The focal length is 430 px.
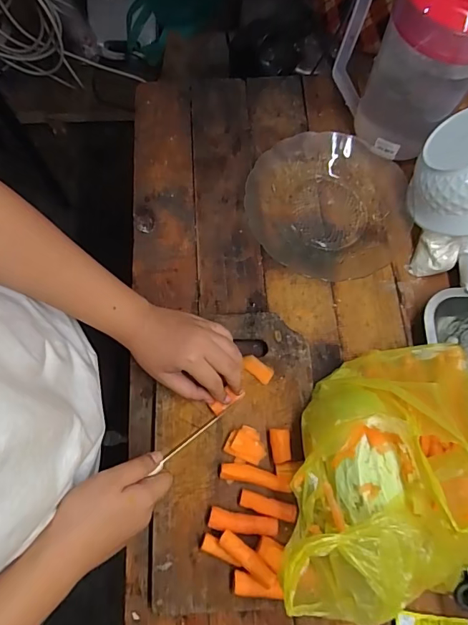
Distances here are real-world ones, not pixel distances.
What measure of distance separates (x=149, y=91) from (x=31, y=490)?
56.1 centimetres

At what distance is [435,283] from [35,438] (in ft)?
1.609

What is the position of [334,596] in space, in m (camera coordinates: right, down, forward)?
(0.082, 0.228, 0.368)

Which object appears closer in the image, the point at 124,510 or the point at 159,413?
the point at 124,510

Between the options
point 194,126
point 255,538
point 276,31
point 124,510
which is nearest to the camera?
point 124,510

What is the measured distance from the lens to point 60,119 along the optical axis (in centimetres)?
131.2

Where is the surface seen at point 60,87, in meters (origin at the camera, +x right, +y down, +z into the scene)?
(-0.503, -0.655, 1.201)

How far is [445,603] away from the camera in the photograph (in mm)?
466

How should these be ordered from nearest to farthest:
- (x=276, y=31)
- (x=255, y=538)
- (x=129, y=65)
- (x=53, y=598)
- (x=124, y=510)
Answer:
(x=53, y=598) < (x=124, y=510) < (x=255, y=538) < (x=276, y=31) < (x=129, y=65)

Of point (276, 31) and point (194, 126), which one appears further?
point (276, 31)

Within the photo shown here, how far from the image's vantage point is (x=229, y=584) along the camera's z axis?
446 millimetres

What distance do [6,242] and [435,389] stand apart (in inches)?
15.84

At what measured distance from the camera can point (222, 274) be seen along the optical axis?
55.4cm

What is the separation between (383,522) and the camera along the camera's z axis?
36.6cm

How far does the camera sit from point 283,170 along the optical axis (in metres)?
0.577

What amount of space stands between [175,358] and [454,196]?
0.357m

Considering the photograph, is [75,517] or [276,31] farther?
[276,31]

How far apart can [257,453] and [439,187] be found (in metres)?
0.367

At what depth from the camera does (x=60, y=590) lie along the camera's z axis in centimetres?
35.0

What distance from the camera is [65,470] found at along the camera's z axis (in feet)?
1.100

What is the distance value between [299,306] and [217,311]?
0.105 m

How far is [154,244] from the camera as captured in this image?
563mm

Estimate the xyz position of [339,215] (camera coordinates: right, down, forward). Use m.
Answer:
(0.146, -0.136, 0.589)
